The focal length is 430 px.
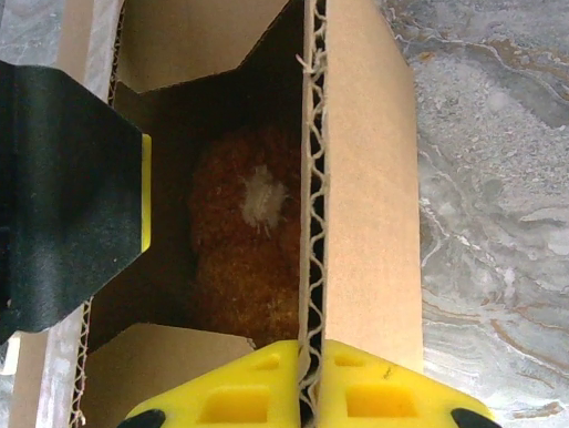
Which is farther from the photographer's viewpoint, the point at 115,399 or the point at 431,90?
the point at 431,90

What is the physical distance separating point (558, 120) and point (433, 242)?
10.0 centimetres

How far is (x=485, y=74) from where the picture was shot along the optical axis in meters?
0.263

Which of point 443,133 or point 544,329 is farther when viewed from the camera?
point 443,133

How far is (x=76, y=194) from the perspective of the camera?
10.4 centimetres

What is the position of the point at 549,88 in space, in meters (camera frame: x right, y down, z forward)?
(0.156, -0.074, 0.243)

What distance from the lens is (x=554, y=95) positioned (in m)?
0.242

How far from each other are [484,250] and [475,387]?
0.256ft

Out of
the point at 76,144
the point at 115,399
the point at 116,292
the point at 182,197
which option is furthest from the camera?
the point at 182,197

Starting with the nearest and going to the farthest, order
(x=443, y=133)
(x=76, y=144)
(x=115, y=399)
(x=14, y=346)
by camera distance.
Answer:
(x=76, y=144) → (x=115, y=399) → (x=443, y=133) → (x=14, y=346)

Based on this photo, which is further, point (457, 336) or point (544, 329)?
point (457, 336)

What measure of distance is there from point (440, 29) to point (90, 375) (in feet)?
0.937

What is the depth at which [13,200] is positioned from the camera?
0.096 meters

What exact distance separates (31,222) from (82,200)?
0.49 inches

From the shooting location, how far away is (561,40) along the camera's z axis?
0.243m

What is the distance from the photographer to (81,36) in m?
0.180

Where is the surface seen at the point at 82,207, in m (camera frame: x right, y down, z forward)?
(-0.048, -0.002, 0.105)

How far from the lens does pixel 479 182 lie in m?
0.256

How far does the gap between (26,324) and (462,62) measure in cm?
27.3

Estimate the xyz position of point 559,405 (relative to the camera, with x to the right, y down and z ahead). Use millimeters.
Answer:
(144, 100, 221)

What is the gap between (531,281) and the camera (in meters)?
0.235

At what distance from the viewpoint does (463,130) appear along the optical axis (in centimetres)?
26.6

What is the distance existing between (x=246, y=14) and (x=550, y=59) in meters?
0.192
